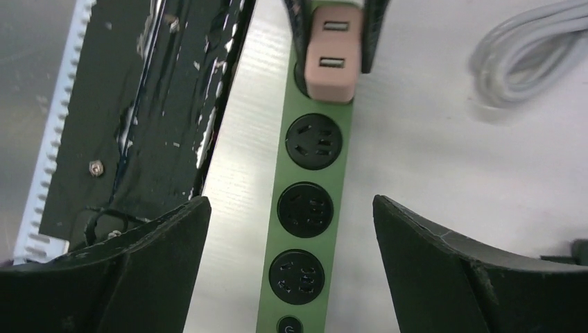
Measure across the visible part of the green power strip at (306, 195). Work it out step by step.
True span: about 4.5 cm
Edge pixels: (273, 191), (340, 200)
Apparent span = sqrt((340 - 273)^2 + (200 - 191)^2) = 68 px
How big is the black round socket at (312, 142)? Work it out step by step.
True span: about 3.6 cm
Edge pixels: (294, 161), (334, 121)
Apparent span = sqrt((334 - 294)^2 + (161 - 121)^2) = 57 px
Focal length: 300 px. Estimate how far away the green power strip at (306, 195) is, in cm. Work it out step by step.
Depth = focal length * true span / apparent span = 300 * 4.5 / 68 = 19.9 cm
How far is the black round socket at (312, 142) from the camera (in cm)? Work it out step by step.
Depth = focal length * true span / apparent span = 300 * 3.6 / 57 = 18.9 cm
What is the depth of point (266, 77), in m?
0.225
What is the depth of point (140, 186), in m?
0.230
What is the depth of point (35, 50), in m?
0.232
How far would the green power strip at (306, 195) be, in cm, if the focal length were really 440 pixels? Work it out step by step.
Depth = focal length * true span / apparent span = 440 * 4.5 / 68 = 29.1 cm
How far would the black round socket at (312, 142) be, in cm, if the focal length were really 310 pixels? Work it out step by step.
Depth = focal length * true span / apparent span = 310 * 3.6 / 57 = 19.6 cm
